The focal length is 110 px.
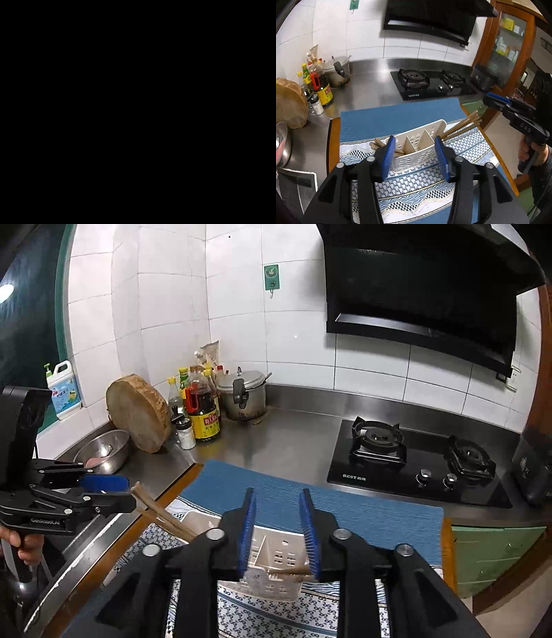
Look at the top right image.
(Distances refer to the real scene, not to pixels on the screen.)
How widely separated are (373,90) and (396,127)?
35.1 cm

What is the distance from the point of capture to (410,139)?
315 millimetres

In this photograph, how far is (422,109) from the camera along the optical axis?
0.55 meters

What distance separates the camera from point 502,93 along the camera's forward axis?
0.92 m

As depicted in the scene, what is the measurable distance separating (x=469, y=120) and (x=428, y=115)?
0.914ft

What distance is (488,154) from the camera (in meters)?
0.41

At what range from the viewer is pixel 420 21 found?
636mm

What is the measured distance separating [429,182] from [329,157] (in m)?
0.40

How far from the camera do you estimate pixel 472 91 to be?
0.92 metres

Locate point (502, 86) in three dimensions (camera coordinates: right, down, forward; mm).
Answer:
(1068, -307, 929)

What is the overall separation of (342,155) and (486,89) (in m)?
1.30

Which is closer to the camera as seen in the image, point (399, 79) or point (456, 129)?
point (456, 129)

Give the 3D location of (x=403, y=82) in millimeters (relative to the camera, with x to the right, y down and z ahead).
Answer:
(-74, -215, 769)

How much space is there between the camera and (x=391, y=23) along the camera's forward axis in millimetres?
587

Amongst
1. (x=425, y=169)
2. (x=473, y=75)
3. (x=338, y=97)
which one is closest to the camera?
(x=425, y=169)

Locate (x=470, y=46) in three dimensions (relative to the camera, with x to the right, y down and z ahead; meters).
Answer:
(0.704, -0.819, 1.002)

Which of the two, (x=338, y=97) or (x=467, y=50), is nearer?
(x=338, y=97)

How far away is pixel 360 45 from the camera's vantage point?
659 mm

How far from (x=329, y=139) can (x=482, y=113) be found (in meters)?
1.48

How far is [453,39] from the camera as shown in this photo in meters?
0.84

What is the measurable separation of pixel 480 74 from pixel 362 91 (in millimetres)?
1111

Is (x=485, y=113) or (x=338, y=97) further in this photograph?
(x=485, y=113)

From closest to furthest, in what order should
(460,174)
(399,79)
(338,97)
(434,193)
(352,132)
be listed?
1. (460,174)
2. (434,193)
3. (352,132)
4. (338,97)
5. (399,79)
